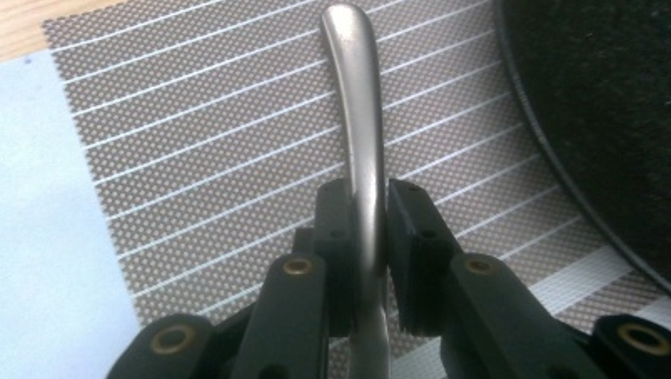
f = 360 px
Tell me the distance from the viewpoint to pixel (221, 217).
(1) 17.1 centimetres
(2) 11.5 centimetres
(2)
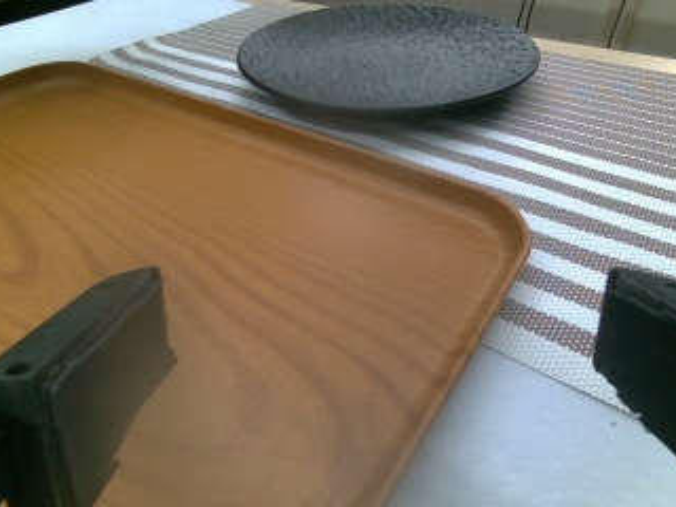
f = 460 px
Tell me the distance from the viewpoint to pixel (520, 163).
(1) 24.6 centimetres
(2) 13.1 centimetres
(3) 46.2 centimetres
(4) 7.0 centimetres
(1)
